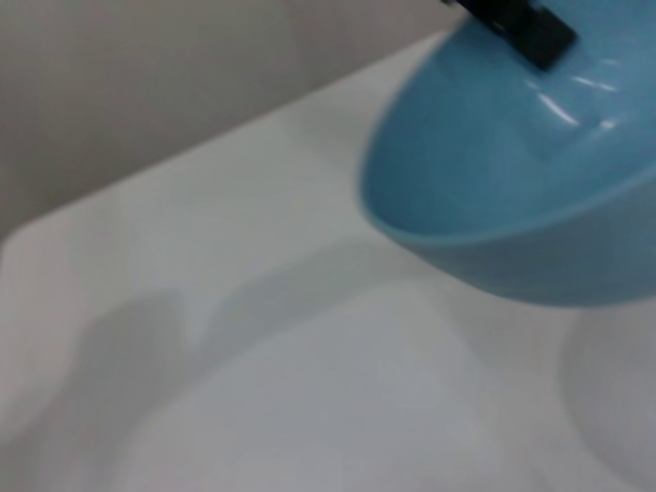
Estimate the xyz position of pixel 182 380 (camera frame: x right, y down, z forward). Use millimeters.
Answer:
(-98, 86, 403)

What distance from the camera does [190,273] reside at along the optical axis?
49.9cm

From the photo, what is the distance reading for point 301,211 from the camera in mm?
508

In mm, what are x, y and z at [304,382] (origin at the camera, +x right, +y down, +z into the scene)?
(-18, 80, 365)

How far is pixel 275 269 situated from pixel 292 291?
0.112 ft

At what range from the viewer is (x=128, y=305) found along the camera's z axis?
0.49 meters

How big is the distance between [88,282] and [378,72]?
0.36 metres

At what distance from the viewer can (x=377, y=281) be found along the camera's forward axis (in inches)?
16.08

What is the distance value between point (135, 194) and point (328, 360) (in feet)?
1.15

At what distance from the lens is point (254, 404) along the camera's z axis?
1.198 feet

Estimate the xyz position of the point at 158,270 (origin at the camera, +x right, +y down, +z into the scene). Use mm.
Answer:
(-146, 19, 516)

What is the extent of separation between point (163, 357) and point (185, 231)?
152 mm

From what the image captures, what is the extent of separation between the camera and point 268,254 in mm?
482

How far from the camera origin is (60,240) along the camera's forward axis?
2.007ft

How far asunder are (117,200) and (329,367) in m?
0.37

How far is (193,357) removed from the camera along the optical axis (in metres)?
0.42

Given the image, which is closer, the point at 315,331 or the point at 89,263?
the point at 315,331

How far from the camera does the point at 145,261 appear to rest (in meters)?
0.53

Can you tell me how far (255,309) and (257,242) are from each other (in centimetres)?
7.9

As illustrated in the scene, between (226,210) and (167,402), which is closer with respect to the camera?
(167,402)
